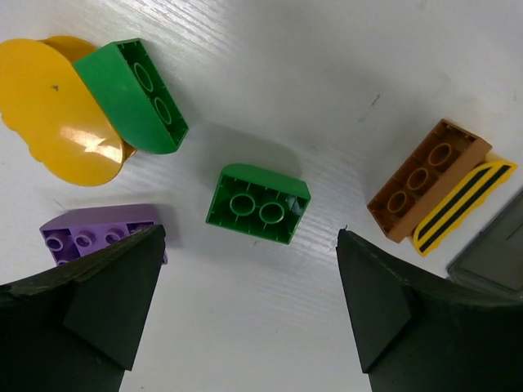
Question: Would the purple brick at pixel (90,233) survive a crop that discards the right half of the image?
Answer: yes

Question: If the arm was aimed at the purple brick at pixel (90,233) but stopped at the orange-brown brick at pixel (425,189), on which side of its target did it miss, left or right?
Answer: right

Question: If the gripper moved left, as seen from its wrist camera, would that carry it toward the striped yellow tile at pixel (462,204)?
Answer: no

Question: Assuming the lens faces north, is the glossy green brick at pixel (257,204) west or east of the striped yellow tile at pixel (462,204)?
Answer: west

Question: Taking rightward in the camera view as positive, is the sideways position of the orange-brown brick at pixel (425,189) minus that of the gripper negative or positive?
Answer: positive

